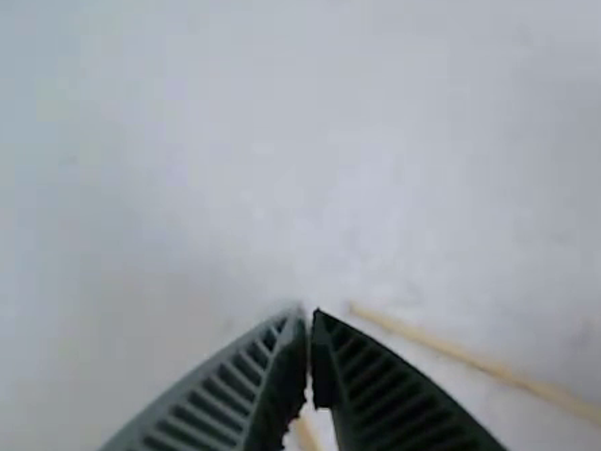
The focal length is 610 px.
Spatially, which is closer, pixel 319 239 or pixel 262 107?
pixel 319 239

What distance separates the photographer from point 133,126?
301mm

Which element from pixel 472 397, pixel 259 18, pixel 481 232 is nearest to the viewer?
pixel 472 397

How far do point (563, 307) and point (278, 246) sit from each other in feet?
0.38

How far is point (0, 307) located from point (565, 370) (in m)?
0.22

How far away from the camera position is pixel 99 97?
1.028 ft

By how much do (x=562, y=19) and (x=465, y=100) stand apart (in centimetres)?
8.2

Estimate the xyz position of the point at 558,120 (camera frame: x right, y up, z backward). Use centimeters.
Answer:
(12.2, 5.0, -28.2)

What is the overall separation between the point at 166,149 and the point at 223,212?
48mm

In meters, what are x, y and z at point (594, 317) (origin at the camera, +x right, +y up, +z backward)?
(0.113, -0.035, -0.229)

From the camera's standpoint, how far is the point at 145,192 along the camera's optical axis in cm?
27.9

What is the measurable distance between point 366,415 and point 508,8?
29.2 centimetres

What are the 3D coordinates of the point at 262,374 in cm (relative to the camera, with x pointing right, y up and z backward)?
(-0.7, -2.6, -10.8)

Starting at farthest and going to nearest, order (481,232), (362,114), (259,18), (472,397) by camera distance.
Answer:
(259,18), (362,114), (481,232), (472,397)

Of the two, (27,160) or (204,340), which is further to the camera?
(27,160)

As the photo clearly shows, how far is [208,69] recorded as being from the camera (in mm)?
318

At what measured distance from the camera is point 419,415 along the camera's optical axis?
9.7cm

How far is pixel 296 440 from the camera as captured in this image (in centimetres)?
21.5

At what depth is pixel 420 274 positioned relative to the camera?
0.24 m

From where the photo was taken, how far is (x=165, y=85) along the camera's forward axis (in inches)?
12.37

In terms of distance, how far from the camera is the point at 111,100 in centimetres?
31.1

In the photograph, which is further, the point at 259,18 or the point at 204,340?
the point at 259,18

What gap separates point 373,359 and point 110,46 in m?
0.28
